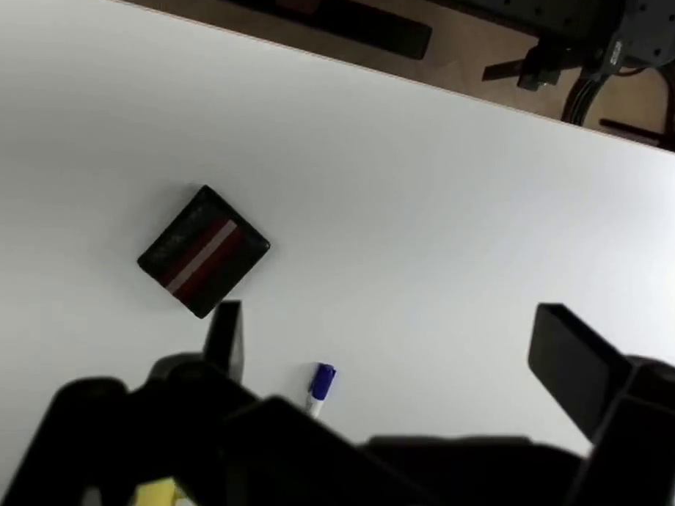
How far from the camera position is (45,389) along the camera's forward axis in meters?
0.556

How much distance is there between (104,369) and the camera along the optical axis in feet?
1.841

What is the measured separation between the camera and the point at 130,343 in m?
0.559

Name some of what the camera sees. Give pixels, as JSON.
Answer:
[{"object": "mug", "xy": [154, 498]}]

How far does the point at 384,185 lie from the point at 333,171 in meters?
0.054

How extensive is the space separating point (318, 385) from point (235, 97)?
12.60 inches

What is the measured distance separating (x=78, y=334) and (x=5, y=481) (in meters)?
0.204

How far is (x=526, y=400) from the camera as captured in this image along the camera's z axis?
650 millimetres

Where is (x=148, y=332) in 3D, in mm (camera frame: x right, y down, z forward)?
(-202, 85, 559)

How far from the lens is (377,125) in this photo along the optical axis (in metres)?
0.532

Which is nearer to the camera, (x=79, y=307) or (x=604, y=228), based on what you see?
(x=79, y=307)

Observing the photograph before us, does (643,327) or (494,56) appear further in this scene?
(494,56)

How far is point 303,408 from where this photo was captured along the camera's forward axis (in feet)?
2.007

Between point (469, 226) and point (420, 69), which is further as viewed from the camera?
point (420, 69)

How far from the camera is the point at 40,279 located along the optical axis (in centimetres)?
52.6

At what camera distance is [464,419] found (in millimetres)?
645

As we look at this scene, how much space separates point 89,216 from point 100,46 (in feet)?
0.528

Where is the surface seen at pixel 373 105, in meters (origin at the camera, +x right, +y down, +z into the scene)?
(0.034, -0.142, 0.525)
